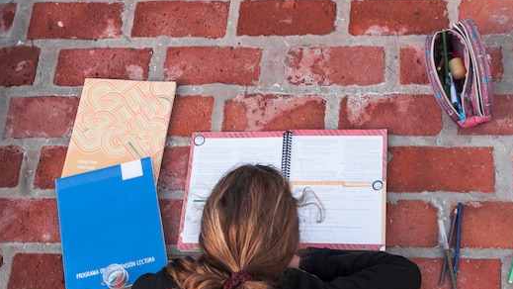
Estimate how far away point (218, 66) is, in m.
0.997
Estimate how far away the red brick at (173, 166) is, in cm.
96.1
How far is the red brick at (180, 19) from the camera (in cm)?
103.0
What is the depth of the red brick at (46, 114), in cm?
101.7
